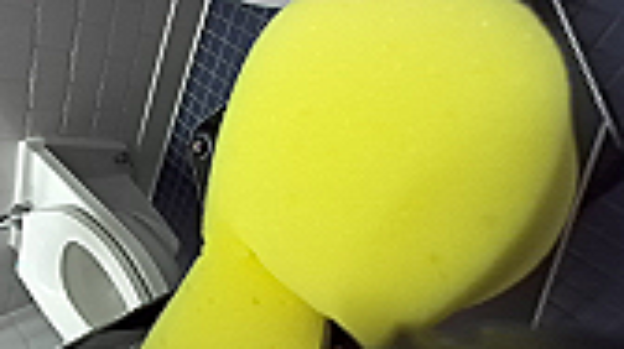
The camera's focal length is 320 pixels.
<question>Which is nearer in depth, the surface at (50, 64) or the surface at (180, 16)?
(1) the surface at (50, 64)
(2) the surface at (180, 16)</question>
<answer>(1)</answer>
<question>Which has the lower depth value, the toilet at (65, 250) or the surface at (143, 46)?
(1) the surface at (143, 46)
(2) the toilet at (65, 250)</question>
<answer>(2)</answer>
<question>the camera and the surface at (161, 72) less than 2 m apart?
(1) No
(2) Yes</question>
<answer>(2)</answer>
